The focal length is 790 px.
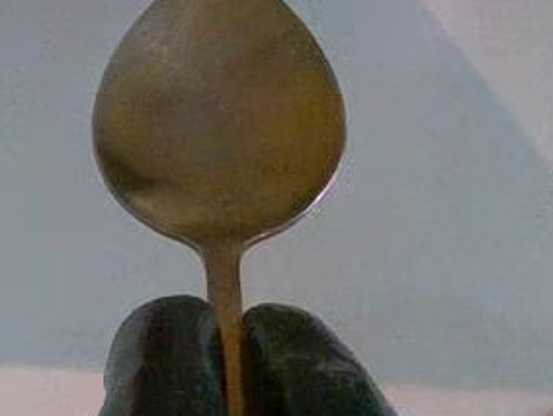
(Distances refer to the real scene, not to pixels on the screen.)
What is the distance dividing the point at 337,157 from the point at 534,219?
18.9 centimetres

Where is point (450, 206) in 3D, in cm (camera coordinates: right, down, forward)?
(6.1, 0.0, 29.7)

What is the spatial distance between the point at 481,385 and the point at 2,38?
0.842 feet

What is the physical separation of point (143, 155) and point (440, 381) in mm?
128

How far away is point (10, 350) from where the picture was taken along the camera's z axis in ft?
0.648

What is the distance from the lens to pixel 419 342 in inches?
9.02

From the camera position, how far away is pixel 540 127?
36.6cm

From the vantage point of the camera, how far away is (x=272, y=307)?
10.4cm

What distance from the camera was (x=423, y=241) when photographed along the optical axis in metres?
0.274

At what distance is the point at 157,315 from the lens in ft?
0.298

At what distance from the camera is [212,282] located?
11.4 cm

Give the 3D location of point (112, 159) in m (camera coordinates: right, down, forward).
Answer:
(-0.026, -0.008, 0.123)

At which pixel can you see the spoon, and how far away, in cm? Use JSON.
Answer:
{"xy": [219, 108], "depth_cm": 12.6}

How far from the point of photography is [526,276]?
0.268 m
